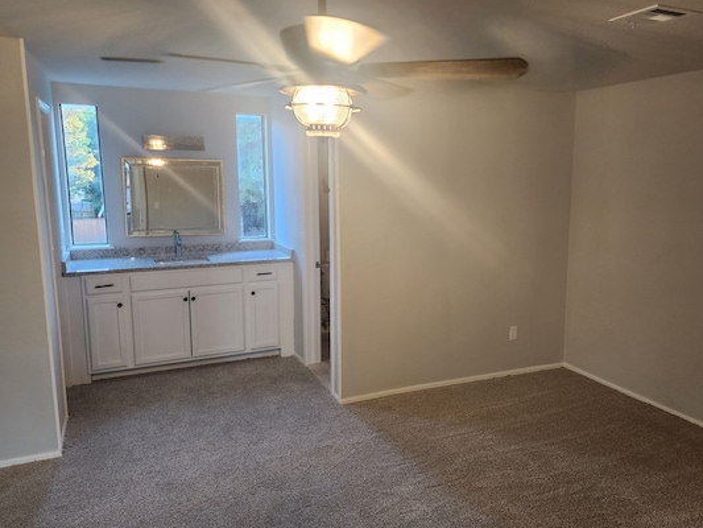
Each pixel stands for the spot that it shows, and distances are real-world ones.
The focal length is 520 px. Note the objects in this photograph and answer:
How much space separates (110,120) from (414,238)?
2.67 metres

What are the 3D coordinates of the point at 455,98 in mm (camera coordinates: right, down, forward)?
(738, -1170, 3583)

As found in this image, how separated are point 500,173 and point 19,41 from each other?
3027 mm

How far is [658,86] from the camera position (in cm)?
325

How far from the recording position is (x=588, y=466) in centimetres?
280

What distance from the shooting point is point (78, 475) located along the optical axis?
282cm

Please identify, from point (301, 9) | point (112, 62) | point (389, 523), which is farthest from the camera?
point (112, 62)

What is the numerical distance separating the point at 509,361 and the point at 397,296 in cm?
117

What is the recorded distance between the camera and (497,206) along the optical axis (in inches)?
151

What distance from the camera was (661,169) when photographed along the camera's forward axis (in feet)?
10.8

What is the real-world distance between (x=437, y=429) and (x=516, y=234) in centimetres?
162

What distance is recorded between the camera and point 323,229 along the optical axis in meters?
5.21

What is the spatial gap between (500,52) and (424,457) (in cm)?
223

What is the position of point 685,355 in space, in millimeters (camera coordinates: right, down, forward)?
(2171, 596, 3264)

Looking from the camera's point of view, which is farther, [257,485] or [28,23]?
[257,485]

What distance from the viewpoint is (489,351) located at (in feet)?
13.2

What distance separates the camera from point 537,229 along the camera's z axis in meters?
4.00

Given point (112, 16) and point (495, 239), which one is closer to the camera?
point (112, 16)

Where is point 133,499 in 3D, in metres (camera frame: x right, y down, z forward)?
(-1.06, 1.15, 2.62)

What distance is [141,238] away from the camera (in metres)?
4.54

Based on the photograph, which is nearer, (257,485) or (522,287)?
(257,485)

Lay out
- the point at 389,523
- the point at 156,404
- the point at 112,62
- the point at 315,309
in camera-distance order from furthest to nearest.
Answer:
1. the point at 315,309
2. the point at 156,404
3. the point at 112,62
4. the point at 389,523

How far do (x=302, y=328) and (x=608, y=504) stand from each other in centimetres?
265
